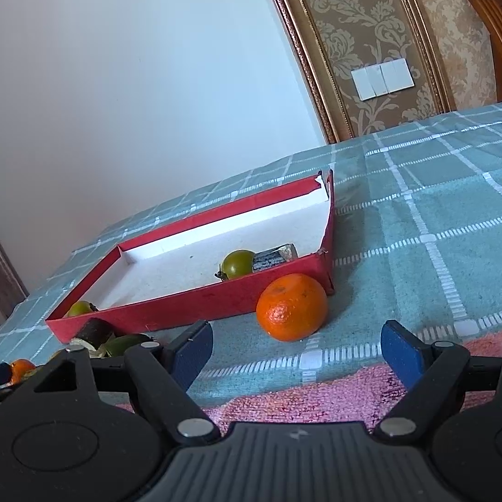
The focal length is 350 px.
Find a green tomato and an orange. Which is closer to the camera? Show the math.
Green tomato: pixel (237, 264), depth ≈ 27.7 cm
Orange: pixel (291, 307), depth ≈ 20.0 cm
Comparison: 20.0 < 27.7
Closer: orange
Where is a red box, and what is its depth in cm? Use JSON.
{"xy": [128, 274], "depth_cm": 42.8}
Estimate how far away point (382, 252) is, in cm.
26.9
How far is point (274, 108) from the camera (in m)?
0.950
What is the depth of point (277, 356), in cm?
20.3
